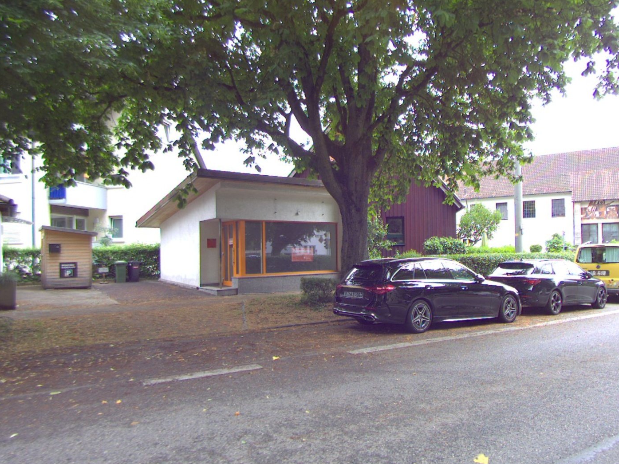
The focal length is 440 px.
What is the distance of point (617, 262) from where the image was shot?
14.3 m

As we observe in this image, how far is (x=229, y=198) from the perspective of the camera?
15154 mm

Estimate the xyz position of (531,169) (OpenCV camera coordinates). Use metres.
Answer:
(29.47, -8.01, 57.61)

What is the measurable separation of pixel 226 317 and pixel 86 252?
977cm

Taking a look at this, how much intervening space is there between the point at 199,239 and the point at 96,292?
3731 millimetres

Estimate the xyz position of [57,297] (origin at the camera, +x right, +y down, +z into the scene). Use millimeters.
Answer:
(-7534, 1883, 13213)

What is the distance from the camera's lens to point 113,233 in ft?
76.6

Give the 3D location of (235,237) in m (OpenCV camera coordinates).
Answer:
(-2.68, 0.21, 15.99)

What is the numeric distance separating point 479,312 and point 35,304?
36.2 feet

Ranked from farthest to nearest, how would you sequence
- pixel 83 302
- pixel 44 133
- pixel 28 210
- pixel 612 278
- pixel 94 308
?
pixel 28 210
pixel 612 278
pixel 83 302
pixel 94 308
pixel 44 133

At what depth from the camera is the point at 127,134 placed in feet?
32.3

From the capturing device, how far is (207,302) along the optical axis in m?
11.8

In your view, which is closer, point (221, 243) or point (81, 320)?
point (81, 320)

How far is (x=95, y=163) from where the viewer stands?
11.2m

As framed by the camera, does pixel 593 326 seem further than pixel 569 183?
No

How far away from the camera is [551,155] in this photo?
2295 inches

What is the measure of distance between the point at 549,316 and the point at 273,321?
6.50m

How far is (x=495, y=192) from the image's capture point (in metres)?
56.4

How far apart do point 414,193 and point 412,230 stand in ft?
5.79

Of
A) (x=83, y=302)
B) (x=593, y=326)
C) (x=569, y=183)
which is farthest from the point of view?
(x=569, y=183)

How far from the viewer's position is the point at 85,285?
54.9ft

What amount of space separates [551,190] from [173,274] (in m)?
50.8

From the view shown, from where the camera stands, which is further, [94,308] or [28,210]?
[28,210]
